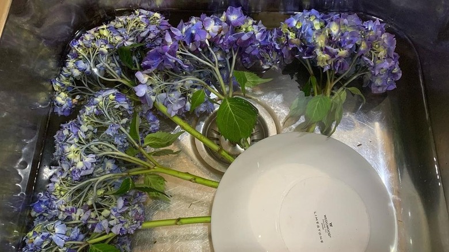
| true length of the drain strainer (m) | 0.12 |
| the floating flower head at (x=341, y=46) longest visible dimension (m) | 0.15 |
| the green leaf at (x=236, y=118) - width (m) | 0.05 |
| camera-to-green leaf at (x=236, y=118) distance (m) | 0.67 |
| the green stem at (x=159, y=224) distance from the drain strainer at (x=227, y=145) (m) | 0.17 |
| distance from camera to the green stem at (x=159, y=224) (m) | 0.68 |
